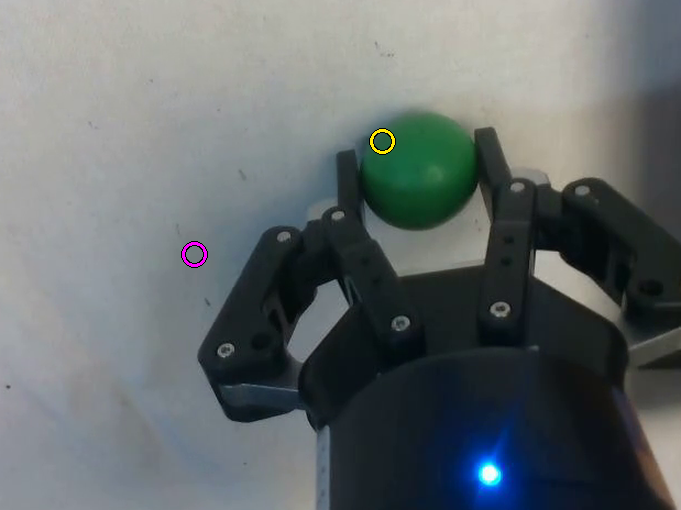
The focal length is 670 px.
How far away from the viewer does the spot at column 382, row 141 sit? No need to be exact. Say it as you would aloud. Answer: Twenty-four centimetres.
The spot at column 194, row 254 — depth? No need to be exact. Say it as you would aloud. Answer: Twenty-nine centimetres.
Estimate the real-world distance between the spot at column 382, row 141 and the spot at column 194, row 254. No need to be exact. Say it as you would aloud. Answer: Ten centimetres.
